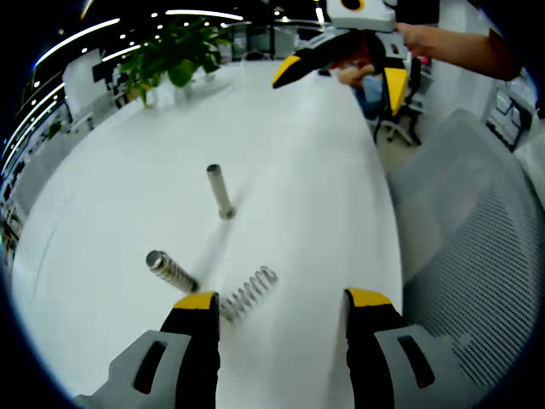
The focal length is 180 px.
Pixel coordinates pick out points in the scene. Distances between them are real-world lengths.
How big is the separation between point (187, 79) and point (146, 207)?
41.5cm

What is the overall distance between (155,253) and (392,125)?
2.55 m

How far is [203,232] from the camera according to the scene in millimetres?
162

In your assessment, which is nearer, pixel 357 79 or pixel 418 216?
pixel 418 216

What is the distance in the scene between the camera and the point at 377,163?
239mm

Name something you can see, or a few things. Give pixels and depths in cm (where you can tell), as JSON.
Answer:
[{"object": "potted plant", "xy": [175, 60]}, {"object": "bare metal pin", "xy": [220, 191], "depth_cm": 14.8}, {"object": "grey mesh chair", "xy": [478, 256]}, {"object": "loose spring", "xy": [249, 291], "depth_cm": 12.9}]

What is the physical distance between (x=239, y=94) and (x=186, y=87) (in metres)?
0.19

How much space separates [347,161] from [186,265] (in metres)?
0.23

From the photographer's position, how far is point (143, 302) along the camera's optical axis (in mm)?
112

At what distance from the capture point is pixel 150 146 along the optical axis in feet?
0.89

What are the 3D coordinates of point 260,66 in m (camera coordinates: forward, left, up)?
(0.920, 0.125, 0.937)

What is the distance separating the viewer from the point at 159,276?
8.9 centimetres

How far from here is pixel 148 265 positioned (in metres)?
0.08

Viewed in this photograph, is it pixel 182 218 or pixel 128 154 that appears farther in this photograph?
pixel 128 154

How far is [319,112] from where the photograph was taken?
0.35m

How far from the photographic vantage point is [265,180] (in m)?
0.21

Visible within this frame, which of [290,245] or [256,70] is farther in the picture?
[256,70]

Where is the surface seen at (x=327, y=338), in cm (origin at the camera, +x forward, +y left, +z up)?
(10.6, -3.6, -9.7)
